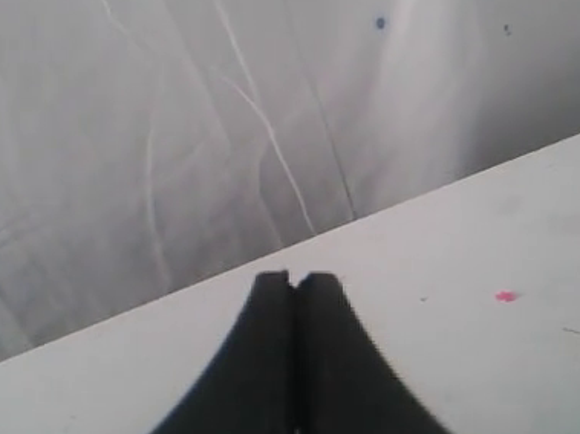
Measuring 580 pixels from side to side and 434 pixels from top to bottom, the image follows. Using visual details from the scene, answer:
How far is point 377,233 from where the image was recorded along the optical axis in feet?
2.24

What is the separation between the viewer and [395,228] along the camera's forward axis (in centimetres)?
67.8

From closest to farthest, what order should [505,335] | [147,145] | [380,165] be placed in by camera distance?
[505,335] → [147,145] → [380,165]

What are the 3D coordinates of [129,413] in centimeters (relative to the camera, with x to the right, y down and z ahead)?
(-12.3, 14.8, 60.0)

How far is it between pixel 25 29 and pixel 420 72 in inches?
14.34

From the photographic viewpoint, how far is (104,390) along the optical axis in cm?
63.0

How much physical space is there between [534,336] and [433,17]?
1.018 feet

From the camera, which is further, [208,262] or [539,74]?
[208,262]

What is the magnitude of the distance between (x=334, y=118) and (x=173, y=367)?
276 mm

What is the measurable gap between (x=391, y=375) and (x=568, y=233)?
1.844ft

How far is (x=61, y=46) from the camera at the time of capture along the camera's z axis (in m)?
0.65

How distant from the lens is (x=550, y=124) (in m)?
0.78

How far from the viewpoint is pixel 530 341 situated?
21.09 inches

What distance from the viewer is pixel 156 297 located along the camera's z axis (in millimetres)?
807

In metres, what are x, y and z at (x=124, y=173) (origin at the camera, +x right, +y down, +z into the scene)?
(-0.159, -0.042, 0.724)

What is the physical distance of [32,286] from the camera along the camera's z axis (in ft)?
2.55

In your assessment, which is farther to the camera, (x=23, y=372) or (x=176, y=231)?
(x=176, y=231)

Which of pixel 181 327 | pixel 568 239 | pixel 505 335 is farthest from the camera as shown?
pixel 181 327

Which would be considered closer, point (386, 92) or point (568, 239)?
point (568, 239)

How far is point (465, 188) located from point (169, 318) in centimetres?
29.2

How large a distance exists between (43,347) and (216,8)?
34.2 cm

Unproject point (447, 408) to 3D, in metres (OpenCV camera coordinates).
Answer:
(0.103, 0.123, 0.513)

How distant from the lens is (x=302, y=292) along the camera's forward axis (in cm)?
11.0
